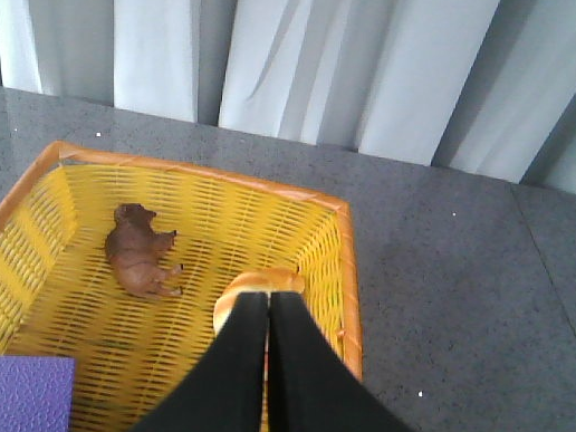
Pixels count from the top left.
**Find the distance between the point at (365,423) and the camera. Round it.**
7cm

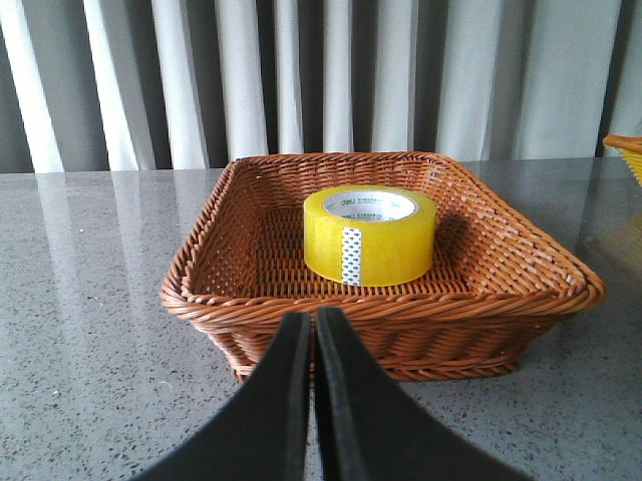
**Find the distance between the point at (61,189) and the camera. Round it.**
67cm

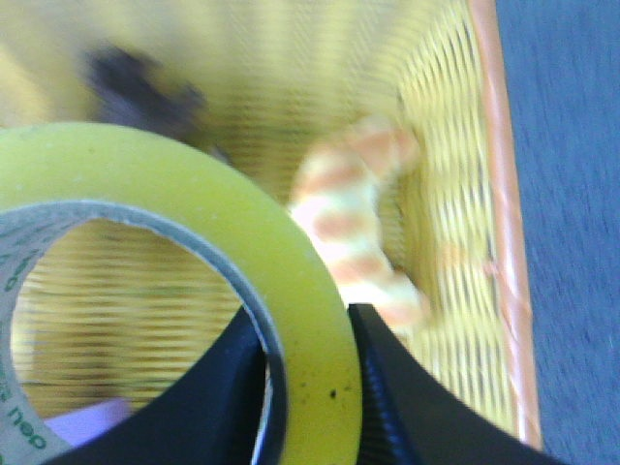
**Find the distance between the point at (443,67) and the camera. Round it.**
26cm

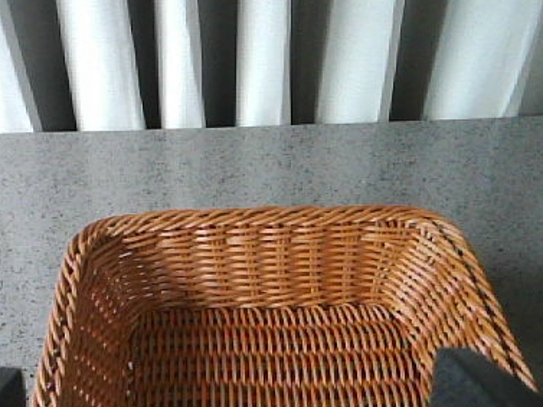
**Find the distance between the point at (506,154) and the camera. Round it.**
64cm

